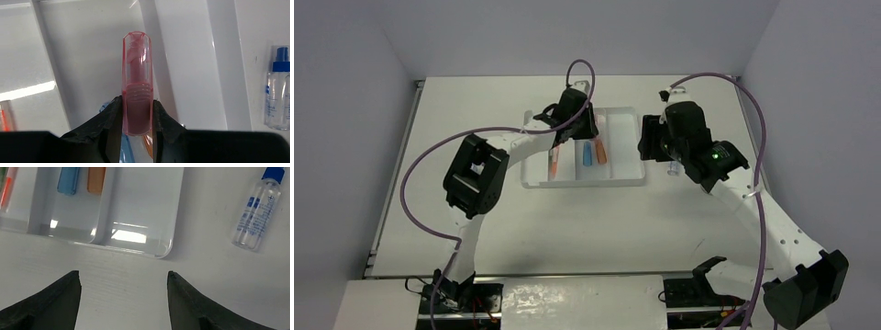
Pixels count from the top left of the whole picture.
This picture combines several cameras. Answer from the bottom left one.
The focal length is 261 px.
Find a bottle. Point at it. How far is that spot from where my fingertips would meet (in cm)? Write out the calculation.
Where the fingertips would meet: pixel (122, 277), depth ~ 14.9 cm
Bottle: pixel (259, 209), depth ~ 31.4 cm
Ahead = object depth - fingertip depth = 31.4 - 14.9 = 16.5 cm
Right of the fingertips ~ 15.9 cm
Down from the fingertips ~ -6.1 cm
Total distance = sqrt(ahead**2 + right**2 + down**2) = sqrt(16.5**2 + 15.9**2 + (-6.1)**2) = 23.7 cm
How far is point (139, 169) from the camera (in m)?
0.368
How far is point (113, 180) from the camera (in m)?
0.373
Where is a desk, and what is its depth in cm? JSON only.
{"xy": [114, 285], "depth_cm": 37.2}
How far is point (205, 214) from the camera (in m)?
0.352
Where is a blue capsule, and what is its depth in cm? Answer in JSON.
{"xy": [69, 169], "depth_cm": 37.1}
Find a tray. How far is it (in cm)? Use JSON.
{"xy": [153, 186], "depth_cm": 36.4}
